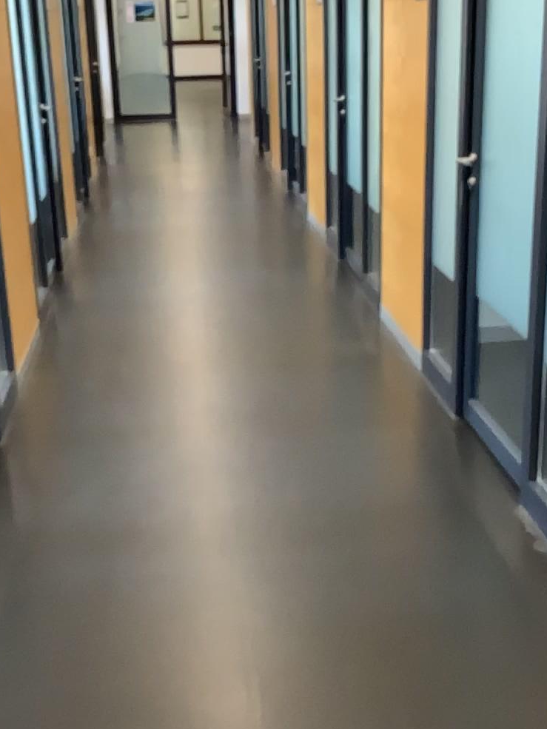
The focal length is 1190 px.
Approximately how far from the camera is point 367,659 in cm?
296

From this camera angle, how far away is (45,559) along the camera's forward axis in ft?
11.8

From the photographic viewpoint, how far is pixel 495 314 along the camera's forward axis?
4375 mm

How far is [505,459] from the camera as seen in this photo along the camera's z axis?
13.5 ft

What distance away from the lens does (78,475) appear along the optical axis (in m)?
4.23

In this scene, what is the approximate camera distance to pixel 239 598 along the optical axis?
3.31m

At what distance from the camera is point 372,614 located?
10.5 ft

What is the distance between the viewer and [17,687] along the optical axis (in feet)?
9.47

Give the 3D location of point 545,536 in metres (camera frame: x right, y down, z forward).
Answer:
(0.81, 0.52, 3.54)

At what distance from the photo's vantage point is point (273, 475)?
418 centimetres
